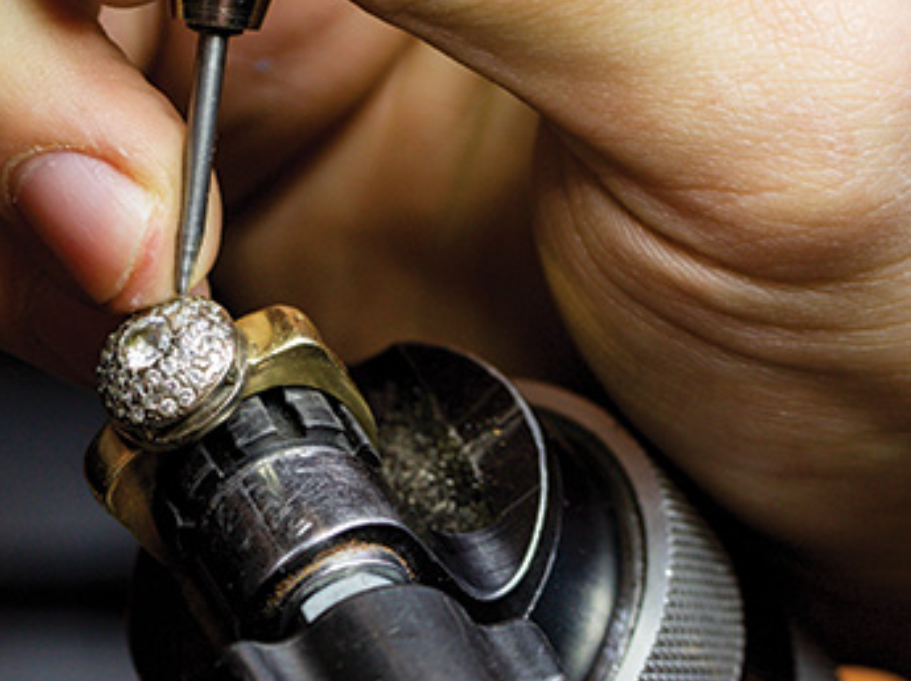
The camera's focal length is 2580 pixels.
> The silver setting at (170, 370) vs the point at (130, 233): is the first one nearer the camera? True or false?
true
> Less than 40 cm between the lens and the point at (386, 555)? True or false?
true
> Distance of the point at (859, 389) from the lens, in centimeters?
28.0 cm
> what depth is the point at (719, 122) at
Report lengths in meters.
0.255 m
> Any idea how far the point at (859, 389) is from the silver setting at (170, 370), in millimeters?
96 mm
